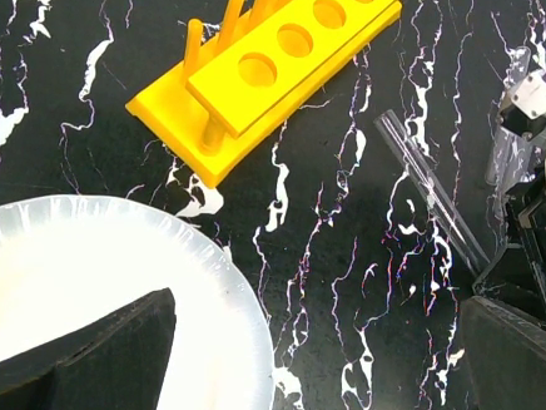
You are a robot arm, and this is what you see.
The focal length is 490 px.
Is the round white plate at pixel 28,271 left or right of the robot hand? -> The answer is left.
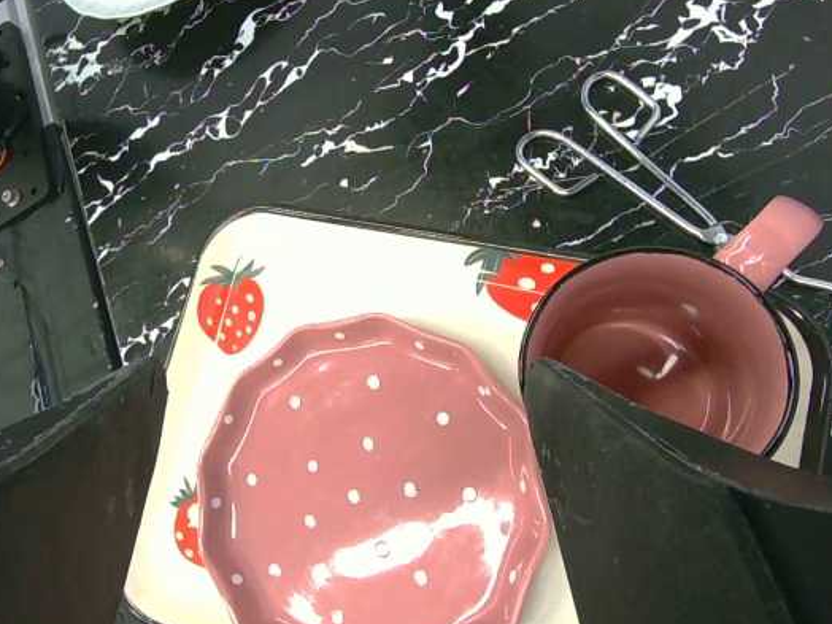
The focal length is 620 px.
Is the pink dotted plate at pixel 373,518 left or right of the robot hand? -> The answer is right.
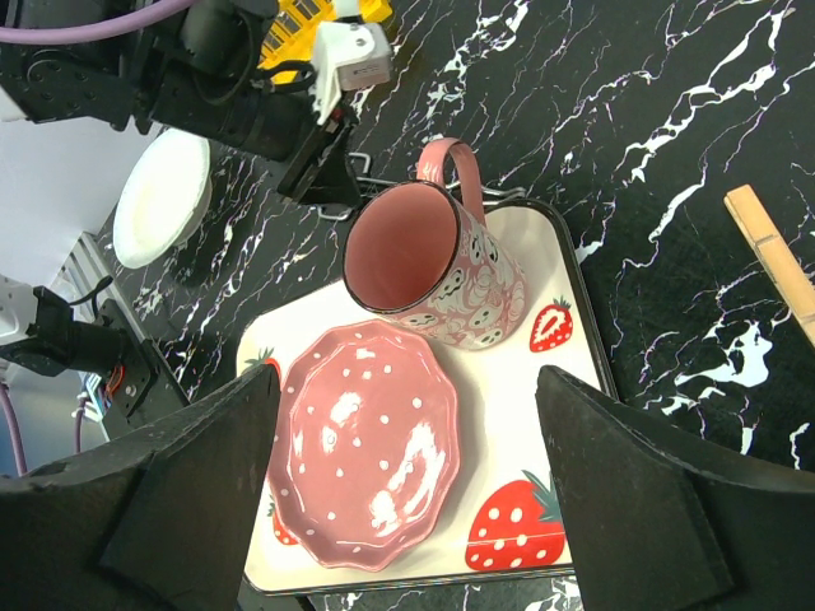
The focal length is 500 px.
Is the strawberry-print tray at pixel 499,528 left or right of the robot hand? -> The answer is right.
